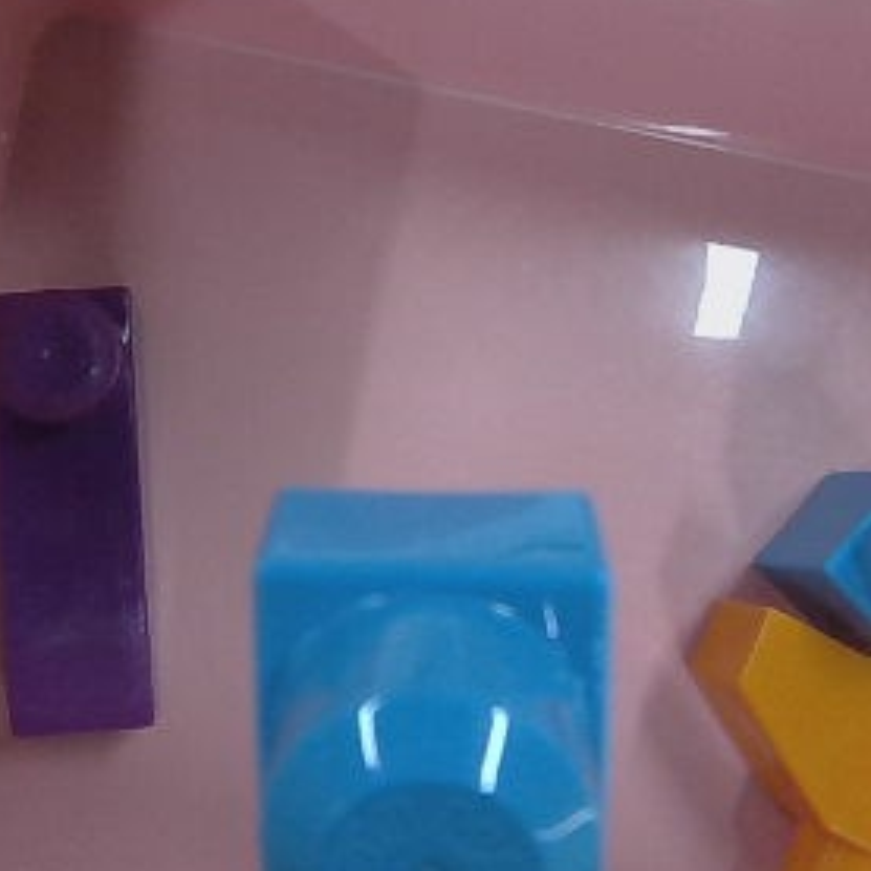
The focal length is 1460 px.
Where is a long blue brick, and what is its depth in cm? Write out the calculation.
Position in the image: (432, 746)
Edges: (259, 751), (608, 751)
Size in pixels = 608 - 259 = 349 px
True size ≈ 3.3 cm
Distance = focal length · true size / size in pixels = 1460 · 3.3 / 349 = 13.8 cm
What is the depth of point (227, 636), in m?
0.346
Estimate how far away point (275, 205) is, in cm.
36.3
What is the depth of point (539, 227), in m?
0.370
